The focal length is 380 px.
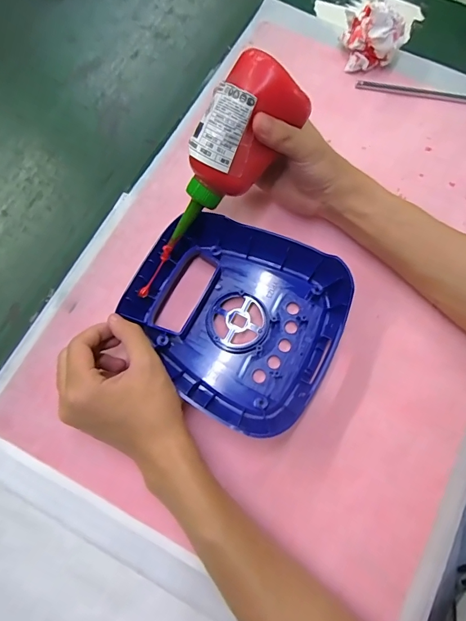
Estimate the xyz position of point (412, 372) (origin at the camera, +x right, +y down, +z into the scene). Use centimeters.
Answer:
(16.3, 5.6, 34.7)

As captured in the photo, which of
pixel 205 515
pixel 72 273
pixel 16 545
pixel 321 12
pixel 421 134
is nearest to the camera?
pixel 205 515

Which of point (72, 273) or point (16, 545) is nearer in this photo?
point (16, 545)

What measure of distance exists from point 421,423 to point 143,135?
411mm

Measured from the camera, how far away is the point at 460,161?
41.7 cm

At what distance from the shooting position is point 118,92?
1.467ft

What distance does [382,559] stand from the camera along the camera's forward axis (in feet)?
1.006

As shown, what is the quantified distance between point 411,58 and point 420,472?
0.462m

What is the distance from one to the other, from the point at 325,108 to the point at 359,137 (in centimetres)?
5.1

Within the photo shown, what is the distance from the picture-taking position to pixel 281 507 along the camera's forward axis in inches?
12.56

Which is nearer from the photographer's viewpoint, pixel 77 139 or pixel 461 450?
pixel 461 450

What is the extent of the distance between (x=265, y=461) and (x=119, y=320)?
17.2cm

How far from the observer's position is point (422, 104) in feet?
1.430

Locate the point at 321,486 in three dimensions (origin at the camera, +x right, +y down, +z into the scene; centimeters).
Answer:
(7.5, 15.0, 32.7)

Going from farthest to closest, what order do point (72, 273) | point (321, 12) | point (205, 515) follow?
1. point (321, 12)
2. point (72, 273)
3. point (205, 515)

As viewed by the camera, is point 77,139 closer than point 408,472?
No

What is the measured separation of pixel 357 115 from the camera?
43.0cm

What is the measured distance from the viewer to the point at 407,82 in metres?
0.435

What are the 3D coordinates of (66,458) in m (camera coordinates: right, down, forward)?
(-0.141, 0.125, 0.324)

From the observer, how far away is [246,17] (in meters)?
0.478

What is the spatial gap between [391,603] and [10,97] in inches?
24.96

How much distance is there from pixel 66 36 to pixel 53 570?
1.886ft

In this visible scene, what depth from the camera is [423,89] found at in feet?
1.425
